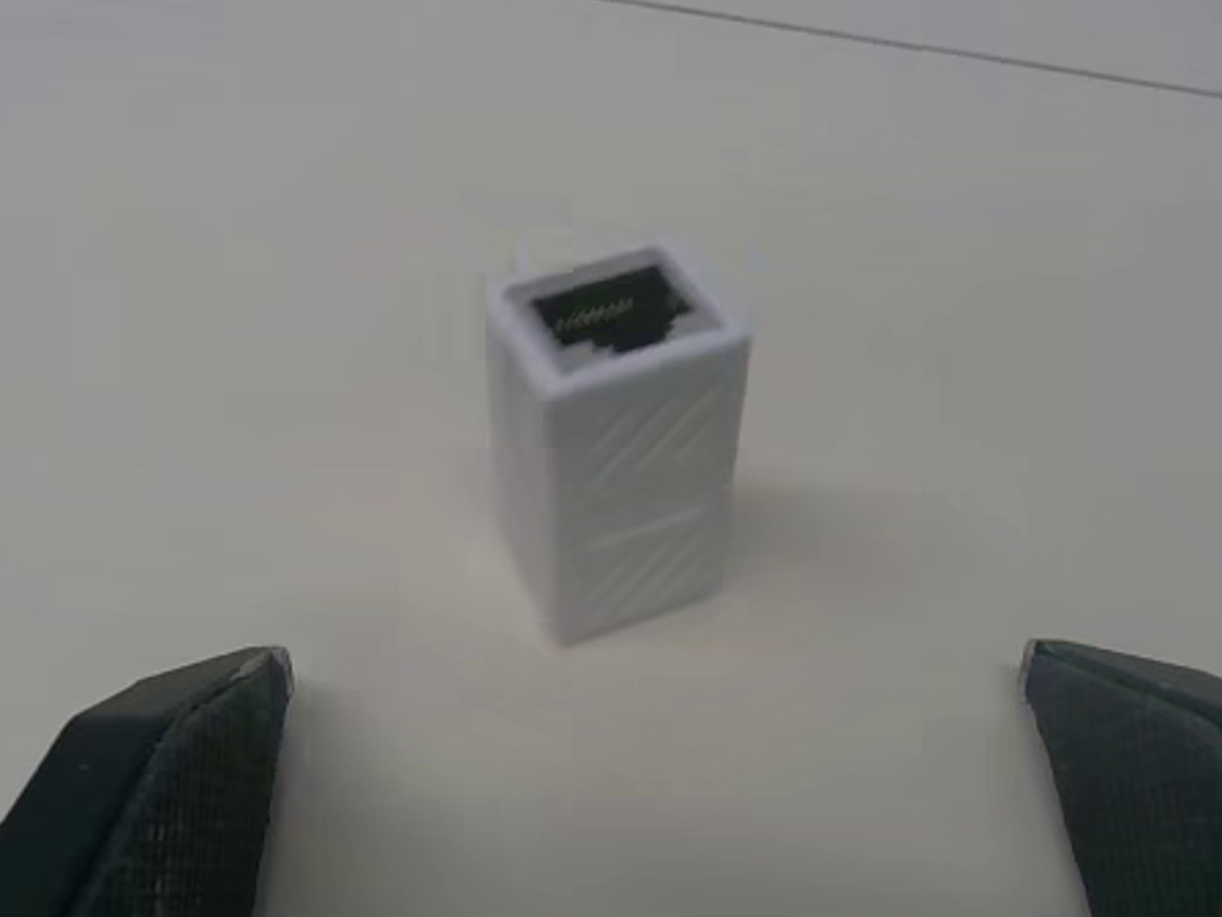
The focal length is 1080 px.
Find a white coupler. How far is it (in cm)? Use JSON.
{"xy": [615, 446], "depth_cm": 9.6}
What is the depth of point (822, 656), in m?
0.113
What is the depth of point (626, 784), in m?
0.105
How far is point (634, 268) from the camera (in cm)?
9.9
